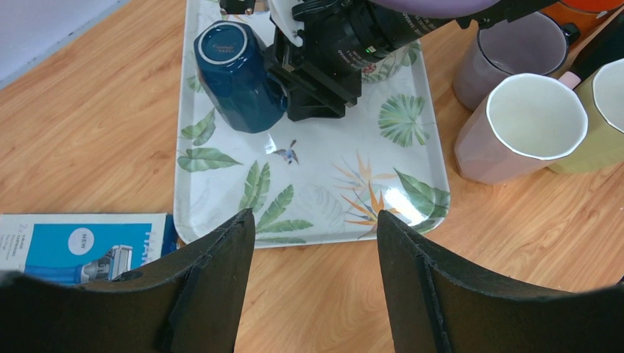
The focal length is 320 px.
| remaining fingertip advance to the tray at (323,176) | 15.6 cm |
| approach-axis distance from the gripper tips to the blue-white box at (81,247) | 7.3 cm |
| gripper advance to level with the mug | 17.8 cm |
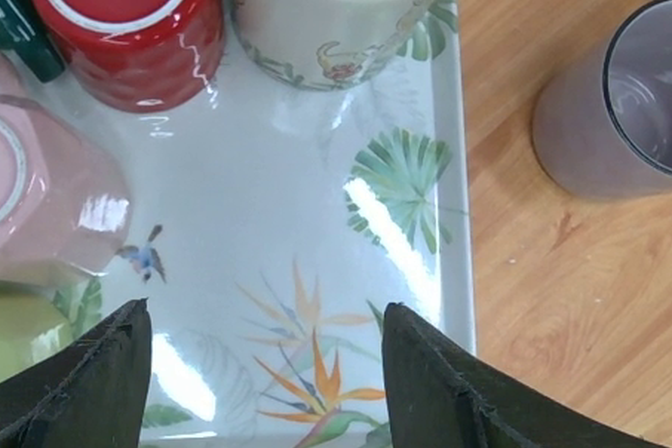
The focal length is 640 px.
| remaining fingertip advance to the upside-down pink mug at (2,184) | 8.7 cm |
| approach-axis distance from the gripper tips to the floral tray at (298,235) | 14.6 cm |
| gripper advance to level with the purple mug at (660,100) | 21.0 cm |
